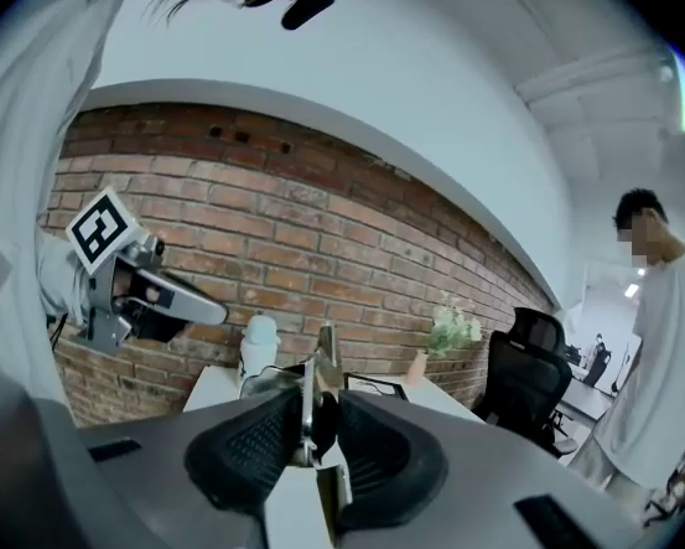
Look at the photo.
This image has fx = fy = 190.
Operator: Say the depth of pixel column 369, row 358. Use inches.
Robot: 23.3 in
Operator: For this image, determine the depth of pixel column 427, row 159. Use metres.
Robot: 0.447 m
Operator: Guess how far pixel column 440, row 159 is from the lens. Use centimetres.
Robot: 46.4 cm
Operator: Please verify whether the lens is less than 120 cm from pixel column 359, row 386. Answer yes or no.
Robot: Yes
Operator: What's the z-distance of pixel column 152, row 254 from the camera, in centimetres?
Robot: 15.6 cm
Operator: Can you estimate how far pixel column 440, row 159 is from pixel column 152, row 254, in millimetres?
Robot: 654 mm
